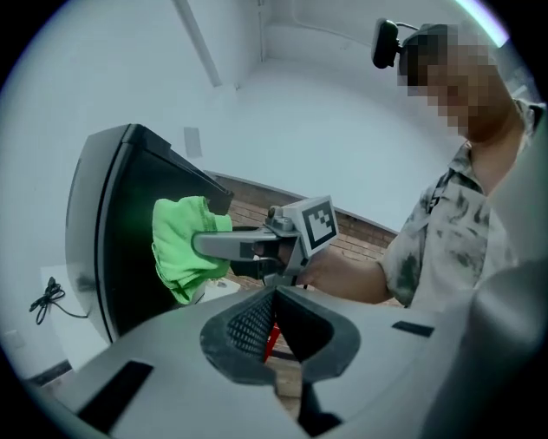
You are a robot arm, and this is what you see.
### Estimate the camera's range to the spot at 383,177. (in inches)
33.8 in

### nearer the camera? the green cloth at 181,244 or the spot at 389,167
the green cloth at 181,244

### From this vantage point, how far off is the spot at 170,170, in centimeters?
19.8 cm

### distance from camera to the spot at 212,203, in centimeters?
38.8 cm

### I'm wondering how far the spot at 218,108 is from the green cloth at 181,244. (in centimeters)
132.1 cm

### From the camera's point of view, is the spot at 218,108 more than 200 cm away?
no

